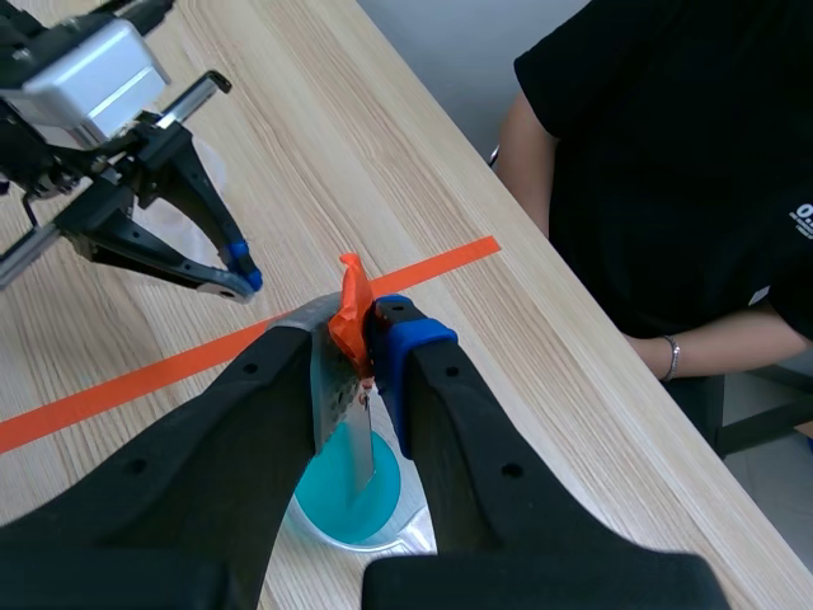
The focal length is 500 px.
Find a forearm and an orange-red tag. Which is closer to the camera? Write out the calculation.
Forearm: pixel (526, 145), depth ≈ 69.8 cm
Orange-red tag: pixel (346, 327), depth ≈ 11.1 cm
Comparison: 11.1 < 69.8
Closer: orange-red tag
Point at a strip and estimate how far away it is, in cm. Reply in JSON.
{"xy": [71, 409], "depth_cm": 33.2}
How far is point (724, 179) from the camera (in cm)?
56.8
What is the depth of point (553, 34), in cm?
65.2
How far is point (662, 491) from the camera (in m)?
0.441
